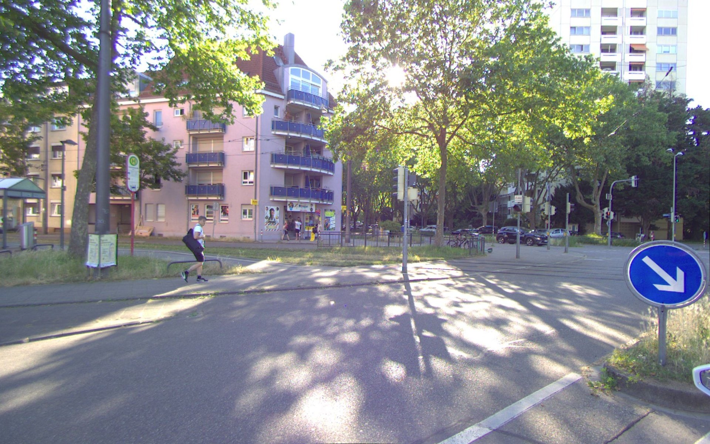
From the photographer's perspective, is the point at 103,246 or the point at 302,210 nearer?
the point at 103,246

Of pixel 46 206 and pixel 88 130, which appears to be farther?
pixel 46 206

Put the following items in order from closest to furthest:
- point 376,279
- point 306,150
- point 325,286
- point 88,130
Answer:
point 325,286 < point 376,279 < point 88,130 < point 306,150

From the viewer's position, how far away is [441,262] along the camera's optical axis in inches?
582

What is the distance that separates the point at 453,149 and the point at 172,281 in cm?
1908

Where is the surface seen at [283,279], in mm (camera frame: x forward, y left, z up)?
(9672, 1984, -1400)

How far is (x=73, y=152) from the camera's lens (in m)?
36.0

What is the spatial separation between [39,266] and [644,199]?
57516mm

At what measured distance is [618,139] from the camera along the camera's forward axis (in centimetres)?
4070

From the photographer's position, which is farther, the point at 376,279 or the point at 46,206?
the point at 46,206

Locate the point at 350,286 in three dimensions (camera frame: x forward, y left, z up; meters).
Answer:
(9.24, 0.19, -1.51)

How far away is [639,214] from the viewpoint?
1990 inches

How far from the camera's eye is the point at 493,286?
30.9 ft

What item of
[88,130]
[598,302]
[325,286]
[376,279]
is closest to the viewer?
[598,302]

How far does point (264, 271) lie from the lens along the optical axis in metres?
11.4

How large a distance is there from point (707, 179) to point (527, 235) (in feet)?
108

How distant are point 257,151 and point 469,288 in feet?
82.8

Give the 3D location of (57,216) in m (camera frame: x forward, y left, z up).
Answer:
(36.44, 30.01, 0.83)

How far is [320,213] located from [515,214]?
1902 inches

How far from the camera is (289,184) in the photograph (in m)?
34.4

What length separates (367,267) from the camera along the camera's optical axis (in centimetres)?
1288

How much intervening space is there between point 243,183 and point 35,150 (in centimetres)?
2467

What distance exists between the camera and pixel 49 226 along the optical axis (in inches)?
1449
